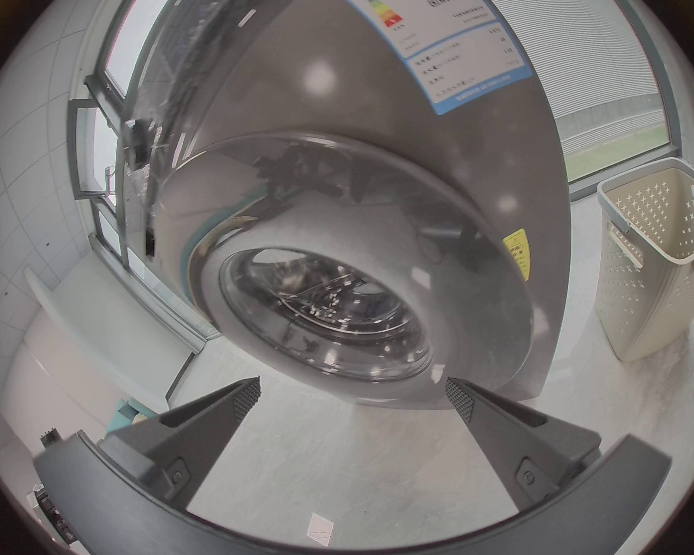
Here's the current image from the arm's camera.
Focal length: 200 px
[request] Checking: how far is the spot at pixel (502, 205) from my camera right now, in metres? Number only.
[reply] 0.111
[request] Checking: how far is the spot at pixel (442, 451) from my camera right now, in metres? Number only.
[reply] 0.380
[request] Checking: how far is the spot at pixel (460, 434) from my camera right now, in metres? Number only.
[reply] 0.384
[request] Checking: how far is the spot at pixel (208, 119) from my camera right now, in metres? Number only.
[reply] 0.114
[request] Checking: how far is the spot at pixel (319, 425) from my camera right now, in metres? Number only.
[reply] 0.669
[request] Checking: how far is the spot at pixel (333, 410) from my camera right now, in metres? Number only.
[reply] 0.687
